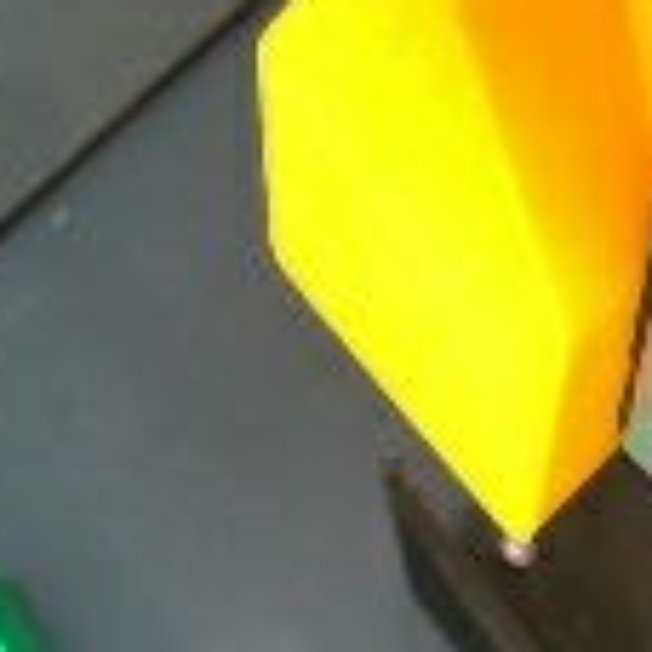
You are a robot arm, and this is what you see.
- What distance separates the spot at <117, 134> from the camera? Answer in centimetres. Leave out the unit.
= 41.6
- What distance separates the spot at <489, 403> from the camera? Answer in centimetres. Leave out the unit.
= 12.5
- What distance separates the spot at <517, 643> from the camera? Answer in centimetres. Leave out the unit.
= 23.6
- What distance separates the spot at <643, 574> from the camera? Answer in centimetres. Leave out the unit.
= 28.6
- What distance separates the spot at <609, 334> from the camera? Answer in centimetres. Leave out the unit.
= 11.8
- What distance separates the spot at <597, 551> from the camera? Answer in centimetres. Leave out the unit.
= 29.2
